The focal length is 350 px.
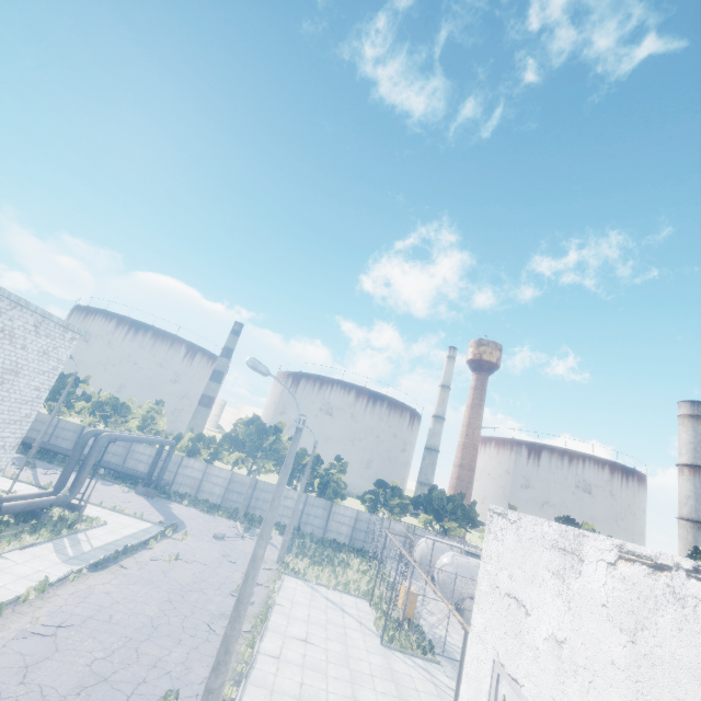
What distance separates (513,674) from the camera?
6312 millimetres

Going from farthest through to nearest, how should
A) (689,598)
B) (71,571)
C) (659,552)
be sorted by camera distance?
(71,571) → (659,552) → (689,598)

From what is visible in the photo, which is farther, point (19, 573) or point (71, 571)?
point (71, 571)

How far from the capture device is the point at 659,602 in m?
4.21

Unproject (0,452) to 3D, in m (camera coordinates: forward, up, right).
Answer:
(21.38, -6.25, -21.34)

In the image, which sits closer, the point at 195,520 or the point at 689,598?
the point at 689,598

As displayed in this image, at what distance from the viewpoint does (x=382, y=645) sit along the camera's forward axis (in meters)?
17.9

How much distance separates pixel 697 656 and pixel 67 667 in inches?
604

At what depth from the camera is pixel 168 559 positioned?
785 inches

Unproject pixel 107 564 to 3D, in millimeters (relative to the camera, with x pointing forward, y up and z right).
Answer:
(17594, -10749, -12178)

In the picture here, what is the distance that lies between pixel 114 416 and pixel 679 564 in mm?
50928

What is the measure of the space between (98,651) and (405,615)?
51.5 feet

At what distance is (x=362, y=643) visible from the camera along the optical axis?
17469mm

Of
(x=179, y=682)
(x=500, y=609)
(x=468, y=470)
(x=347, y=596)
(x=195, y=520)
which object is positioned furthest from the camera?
(x=468, y=470)

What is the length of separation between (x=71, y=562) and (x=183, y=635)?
746 cm

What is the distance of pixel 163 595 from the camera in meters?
16.3

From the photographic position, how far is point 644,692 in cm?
409

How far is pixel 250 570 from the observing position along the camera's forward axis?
32.8ft

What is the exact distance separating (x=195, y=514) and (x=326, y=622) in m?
18.5

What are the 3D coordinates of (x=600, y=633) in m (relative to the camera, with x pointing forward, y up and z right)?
(4.86, -3.92, 3.47)

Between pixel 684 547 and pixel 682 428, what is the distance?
2391 cm

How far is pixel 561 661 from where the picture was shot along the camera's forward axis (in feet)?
17.6

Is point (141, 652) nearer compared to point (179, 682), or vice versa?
point (179, 682)
